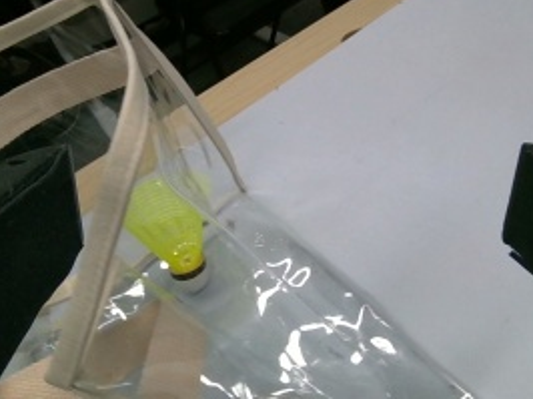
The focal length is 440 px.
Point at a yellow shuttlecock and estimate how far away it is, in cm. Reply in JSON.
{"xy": [163, 223], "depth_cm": 29.3}
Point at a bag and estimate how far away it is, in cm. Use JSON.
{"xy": [199, 309], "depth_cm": 30.0}
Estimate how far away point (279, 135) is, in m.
0.416
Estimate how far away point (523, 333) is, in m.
0.246
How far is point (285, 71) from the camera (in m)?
0.530
